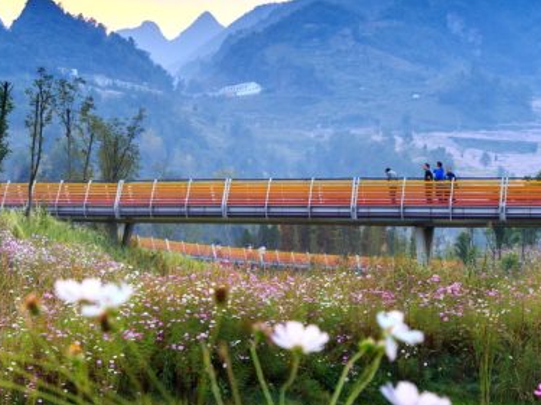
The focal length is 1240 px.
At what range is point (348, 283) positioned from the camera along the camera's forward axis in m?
15.2

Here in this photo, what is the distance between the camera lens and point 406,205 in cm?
3689

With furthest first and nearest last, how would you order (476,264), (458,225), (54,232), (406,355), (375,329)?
(458,225) > (54,232) > (476,264) > (406,355) > (375,329)

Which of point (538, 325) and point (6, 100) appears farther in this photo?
point (6, 100)

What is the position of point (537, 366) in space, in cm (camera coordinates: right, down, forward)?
(264, 164, 1255)

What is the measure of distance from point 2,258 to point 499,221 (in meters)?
22.5

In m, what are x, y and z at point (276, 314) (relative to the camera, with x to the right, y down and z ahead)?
(0.05, 1.14, 12.57)

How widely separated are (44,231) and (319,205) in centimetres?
1437

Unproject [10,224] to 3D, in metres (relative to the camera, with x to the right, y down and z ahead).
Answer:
(-5.31, 0.44, 24.96)

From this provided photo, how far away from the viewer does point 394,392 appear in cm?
196

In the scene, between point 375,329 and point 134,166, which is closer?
point 375,329

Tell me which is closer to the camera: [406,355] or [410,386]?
[410,386]

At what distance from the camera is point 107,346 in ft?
35.2

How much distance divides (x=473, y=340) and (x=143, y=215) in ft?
90.9

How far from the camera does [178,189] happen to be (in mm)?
41268

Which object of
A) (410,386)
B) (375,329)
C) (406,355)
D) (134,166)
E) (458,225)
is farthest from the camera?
(134,166)

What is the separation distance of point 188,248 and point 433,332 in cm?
3753

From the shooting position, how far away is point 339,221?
125ft

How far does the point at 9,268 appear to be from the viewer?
47.9 ft

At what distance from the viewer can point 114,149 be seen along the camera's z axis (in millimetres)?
56988

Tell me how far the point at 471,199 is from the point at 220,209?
8.35 metres

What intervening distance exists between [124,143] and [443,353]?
50.5 m

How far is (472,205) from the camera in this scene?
36076 mm
